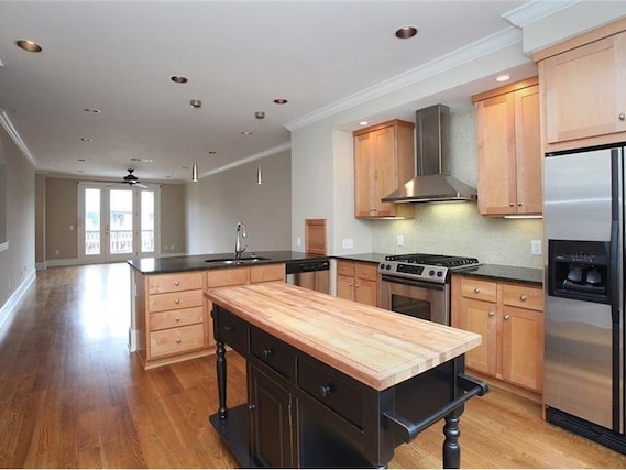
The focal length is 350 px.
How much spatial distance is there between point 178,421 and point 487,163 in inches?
119

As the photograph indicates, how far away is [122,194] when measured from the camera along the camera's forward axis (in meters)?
11.1

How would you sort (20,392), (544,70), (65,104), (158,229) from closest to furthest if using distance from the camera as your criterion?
(544,70) < (20,392) < (65,104) < (158,229)

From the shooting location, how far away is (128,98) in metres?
3.76

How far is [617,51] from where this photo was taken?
194 centimetres

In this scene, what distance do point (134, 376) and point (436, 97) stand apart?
3.57 meters

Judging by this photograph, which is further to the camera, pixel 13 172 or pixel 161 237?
pixel 161 237

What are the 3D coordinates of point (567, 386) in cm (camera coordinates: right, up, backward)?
(156, -93, -217)

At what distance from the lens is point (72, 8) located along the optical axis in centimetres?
219

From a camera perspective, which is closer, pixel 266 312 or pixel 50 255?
pixel 266 312

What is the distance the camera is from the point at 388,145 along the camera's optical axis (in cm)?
394

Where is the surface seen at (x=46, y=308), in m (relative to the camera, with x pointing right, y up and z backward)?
(-3.93, -1.09, -5.24)

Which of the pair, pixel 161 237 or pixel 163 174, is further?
pixel 161 237

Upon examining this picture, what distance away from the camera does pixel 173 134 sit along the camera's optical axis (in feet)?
17.7

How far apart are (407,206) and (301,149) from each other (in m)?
1.66

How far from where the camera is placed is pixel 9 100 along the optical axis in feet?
12.5

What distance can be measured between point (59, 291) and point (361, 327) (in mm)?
7137

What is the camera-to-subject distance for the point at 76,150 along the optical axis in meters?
6.48

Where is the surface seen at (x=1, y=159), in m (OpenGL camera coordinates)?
(-4.13, 1.01, -4.71)

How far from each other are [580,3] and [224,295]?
265 centimetres

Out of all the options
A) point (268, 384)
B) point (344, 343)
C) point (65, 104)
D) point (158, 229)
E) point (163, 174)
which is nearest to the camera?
point (344, 343)

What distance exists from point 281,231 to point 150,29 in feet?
14.7

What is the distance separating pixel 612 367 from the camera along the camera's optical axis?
196cm
